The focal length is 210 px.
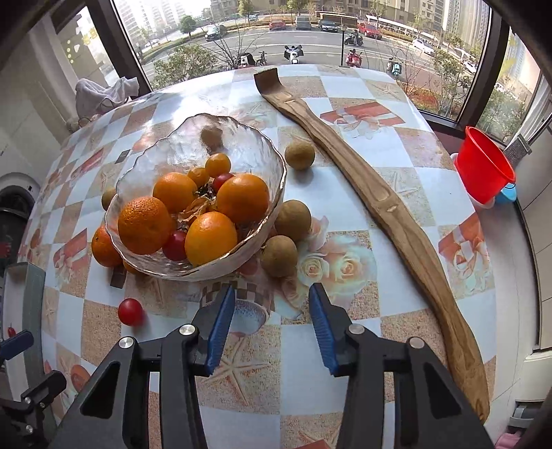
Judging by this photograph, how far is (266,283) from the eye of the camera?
0.139 m

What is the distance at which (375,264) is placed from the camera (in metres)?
0.135

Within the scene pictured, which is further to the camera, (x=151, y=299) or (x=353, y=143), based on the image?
(x=353, y=143)

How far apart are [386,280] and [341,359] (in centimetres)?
8.5

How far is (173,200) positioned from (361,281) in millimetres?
143

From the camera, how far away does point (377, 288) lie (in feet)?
0.419

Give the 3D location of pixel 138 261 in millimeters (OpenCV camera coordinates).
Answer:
(-80, 16, 109)

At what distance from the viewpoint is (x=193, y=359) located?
65mm

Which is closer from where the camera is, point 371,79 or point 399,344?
point 399,344

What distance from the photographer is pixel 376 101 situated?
211mm

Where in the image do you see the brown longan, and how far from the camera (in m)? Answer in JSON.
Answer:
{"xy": [278, 256], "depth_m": 0.124}

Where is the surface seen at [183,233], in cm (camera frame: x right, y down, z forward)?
(-6.1, -0.2, 13.9)

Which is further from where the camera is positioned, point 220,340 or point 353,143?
point 353,143

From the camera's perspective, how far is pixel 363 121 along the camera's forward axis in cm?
19.7

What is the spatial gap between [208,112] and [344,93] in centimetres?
18.3

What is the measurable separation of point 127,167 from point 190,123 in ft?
0.440

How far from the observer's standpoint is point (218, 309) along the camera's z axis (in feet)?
0.304

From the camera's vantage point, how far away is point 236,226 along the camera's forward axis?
0.447 ft
